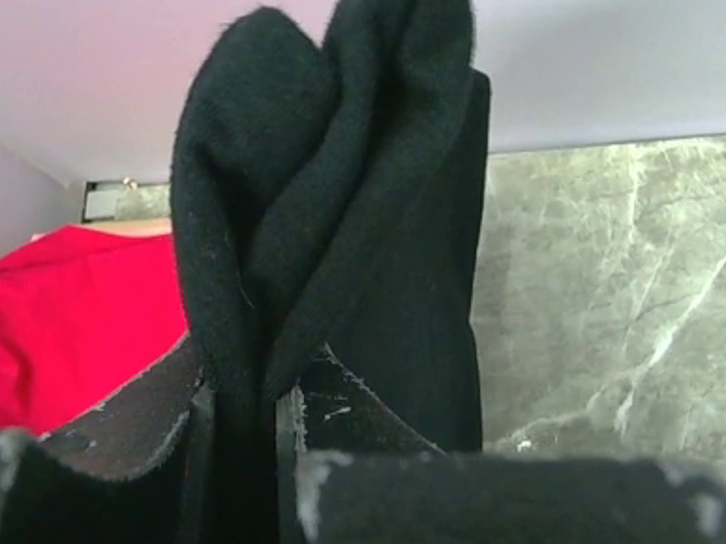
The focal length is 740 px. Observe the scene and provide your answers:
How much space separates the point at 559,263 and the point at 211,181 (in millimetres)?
354

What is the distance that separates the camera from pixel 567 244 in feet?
1.423

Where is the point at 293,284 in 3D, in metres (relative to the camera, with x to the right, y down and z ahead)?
(-0.010, 0.002, 0.105)

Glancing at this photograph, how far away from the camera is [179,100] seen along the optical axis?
41.5cm

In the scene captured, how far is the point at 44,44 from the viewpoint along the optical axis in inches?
13.91

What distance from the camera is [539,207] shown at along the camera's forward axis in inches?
17.41

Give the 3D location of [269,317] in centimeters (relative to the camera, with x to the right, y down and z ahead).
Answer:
(-1.3, 0.6, 10.4)

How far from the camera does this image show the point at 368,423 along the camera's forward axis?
8.5 cm

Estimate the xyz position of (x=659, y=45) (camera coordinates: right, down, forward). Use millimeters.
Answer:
(140, -108, 355)

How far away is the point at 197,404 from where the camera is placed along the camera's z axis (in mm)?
88

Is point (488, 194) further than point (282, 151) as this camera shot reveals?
Yes

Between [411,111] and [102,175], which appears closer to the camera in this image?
[411,111]

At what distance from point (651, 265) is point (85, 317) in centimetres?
32.1

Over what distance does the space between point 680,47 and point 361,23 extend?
0.293m

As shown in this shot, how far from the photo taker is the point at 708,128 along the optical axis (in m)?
0.435

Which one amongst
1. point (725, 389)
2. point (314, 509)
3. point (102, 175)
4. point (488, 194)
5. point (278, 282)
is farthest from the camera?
point (102, 175)

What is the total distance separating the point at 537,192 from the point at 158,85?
229 mm

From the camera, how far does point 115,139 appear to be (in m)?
0.467

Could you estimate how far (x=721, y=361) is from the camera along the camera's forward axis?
0.403m

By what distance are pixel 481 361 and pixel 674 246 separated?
12.3cm

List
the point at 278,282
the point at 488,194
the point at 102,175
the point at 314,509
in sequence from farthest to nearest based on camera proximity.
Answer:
the point at 102,175 > the point at 488,194 > the point at 278,282 > the point at 314,509

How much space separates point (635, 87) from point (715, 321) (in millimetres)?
131

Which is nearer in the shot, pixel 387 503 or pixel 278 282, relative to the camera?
pixel 387 503
